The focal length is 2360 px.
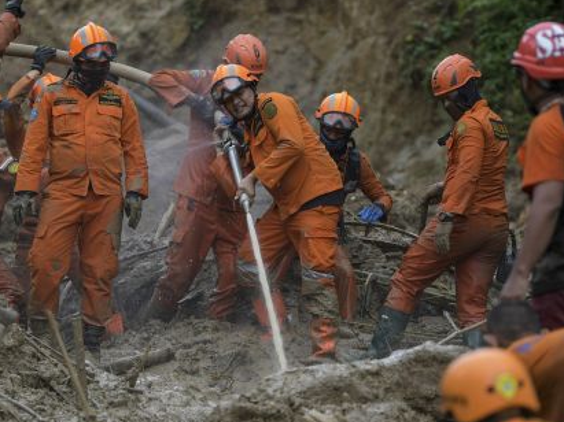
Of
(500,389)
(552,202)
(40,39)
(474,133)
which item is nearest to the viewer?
(500,389)

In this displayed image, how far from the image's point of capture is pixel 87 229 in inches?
680

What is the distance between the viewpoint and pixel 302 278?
1669 centimetres

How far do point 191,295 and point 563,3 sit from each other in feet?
23.8

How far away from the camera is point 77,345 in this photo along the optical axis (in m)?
13.9

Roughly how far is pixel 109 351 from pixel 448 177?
130 inches

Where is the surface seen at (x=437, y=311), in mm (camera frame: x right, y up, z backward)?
(1236, -804, -18843)

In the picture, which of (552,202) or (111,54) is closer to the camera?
(552,202)

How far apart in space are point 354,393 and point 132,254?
350 inches

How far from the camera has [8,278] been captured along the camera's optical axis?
59.4ft

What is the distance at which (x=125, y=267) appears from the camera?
20514 millimetres

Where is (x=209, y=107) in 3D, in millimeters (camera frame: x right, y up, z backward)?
(-591, 841, -19164)

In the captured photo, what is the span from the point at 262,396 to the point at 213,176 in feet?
22.9

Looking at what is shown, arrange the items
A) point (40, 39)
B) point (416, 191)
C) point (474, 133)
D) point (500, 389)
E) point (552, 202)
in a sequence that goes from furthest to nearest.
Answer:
point (40, 39) > point (416, 191) > point (474, 133) > point (552, 202) > point (500, 389)

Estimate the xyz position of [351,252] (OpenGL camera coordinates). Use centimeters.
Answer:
(57, -34, -1939)

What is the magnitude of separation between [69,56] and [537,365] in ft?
35.2

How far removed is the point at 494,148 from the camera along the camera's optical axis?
16.2m

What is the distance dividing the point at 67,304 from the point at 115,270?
2658mm

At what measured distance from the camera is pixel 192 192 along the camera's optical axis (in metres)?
19.1

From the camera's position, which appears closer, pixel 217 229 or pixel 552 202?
pixel 552 202

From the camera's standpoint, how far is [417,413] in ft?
40.2

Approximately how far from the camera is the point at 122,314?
19702mm
